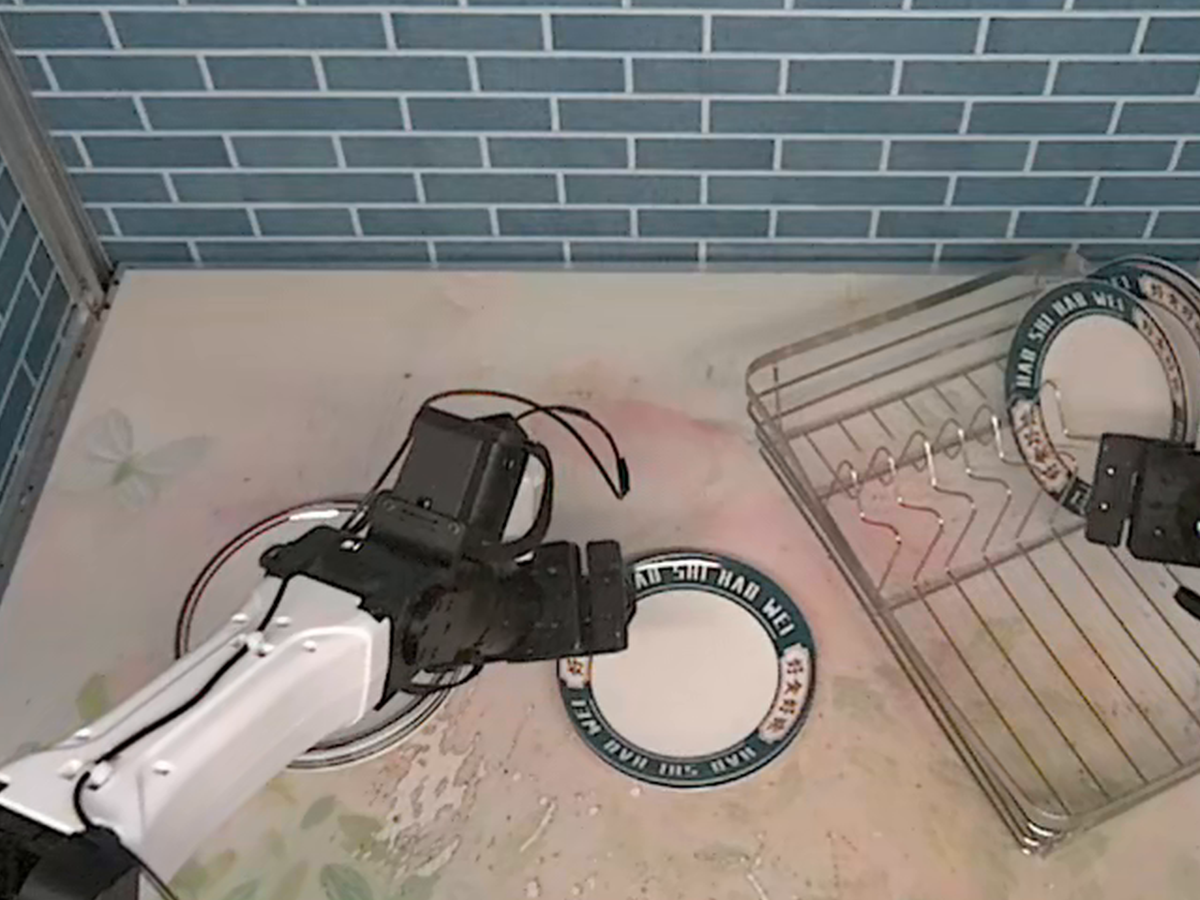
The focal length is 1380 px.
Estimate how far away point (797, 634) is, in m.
0.979
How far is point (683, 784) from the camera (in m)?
0.906
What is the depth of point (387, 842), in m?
0.899
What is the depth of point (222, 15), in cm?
106.6
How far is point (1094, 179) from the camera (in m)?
1.199
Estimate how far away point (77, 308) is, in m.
1.268
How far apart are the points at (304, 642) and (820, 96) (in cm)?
69.7
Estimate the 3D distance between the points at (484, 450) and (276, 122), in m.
0.559
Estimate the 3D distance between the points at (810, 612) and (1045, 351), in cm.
27.2
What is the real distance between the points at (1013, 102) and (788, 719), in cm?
53.5
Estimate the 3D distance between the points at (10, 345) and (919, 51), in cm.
78.4
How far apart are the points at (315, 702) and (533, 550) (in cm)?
22.2
